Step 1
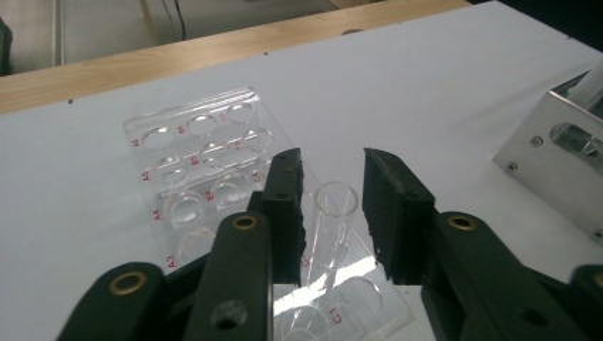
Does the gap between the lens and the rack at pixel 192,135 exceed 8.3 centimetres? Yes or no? yes
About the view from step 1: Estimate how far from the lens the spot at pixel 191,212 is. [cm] 14.0 centimetres
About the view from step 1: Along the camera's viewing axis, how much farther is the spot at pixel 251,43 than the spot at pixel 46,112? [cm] 13.2 centimetres
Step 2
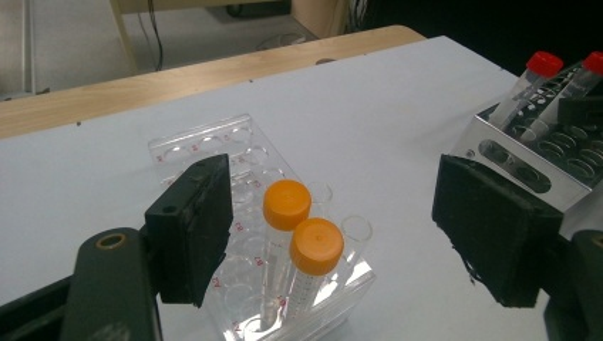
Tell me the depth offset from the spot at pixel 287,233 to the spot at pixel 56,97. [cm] 24.0 centimetres
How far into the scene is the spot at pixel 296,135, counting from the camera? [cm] 34.2 centimetres
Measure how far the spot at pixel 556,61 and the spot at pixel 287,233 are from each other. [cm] 24.8 centimetres
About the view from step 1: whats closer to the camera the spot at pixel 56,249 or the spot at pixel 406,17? the spot at pixel 56,249
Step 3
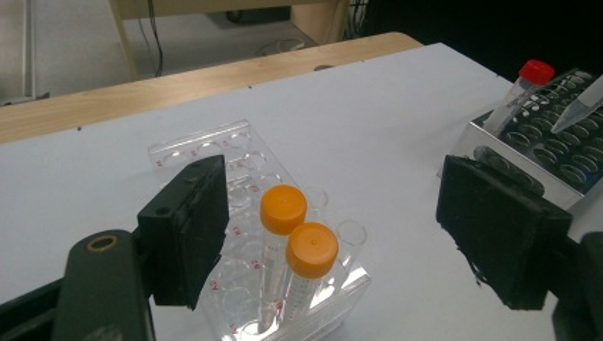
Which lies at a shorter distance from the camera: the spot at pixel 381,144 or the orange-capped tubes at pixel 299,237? the orange-capped tubes at pixel 299,237
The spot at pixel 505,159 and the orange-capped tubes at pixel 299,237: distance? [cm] 23.4 centimetres
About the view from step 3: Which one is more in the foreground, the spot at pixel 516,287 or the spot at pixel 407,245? the spot at pixel 516,287
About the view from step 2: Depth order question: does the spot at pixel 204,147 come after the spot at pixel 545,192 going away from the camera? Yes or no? no
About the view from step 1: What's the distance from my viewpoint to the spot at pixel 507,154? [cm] 25.1 centimetres
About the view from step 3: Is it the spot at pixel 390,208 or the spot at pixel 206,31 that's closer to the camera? the spot at pixel 390,208
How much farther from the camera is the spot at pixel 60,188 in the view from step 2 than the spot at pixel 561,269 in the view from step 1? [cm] 5.8 centimetres
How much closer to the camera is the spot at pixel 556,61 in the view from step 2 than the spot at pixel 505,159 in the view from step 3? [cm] 3.7 centimetres
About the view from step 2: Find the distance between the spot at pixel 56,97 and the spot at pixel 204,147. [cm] 28.8 centimetres
